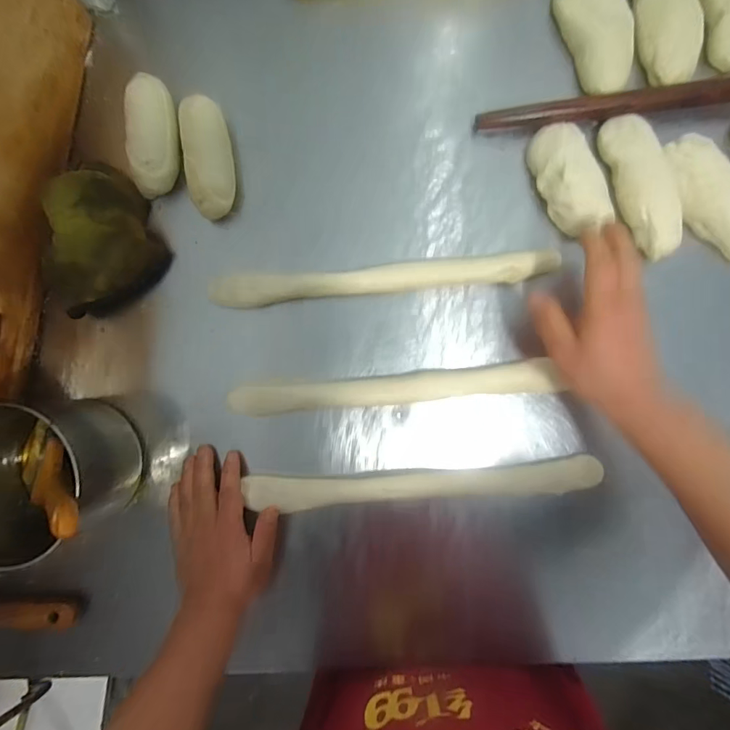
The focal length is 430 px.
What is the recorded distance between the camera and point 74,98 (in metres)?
0.470

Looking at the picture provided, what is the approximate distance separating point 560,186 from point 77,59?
1.727ft

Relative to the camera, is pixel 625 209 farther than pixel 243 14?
No

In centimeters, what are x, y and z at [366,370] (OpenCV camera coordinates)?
(0.1, 0.6, 45.5)

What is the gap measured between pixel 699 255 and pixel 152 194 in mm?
565

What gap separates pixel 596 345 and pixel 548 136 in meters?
0.227

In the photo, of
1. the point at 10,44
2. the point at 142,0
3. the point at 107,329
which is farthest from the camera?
the point at 107,329

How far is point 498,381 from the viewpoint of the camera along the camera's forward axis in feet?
1.472

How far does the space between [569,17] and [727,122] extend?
0.194 m

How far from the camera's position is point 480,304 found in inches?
17.67

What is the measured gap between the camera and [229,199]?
0.460m

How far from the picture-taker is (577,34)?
1.427 feet

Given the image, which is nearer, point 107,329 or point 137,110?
point 137,110

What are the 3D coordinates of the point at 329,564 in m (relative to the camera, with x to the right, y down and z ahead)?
(-0.037, 0.210, 0.454)

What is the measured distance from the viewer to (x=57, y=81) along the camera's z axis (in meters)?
0.446

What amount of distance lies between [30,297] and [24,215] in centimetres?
8.4

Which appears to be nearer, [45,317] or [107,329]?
[45,317]

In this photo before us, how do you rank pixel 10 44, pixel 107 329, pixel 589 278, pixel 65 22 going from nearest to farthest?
pixel 589 278, pixel 10 44, pixel 65 22, pixel 107 329

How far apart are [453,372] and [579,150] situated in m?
0.248

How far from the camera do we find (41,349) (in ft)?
1.598

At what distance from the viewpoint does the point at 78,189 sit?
0.438 meters

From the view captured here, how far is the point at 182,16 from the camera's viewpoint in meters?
0.511

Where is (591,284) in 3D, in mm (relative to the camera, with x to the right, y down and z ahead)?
(185, -65, 350)
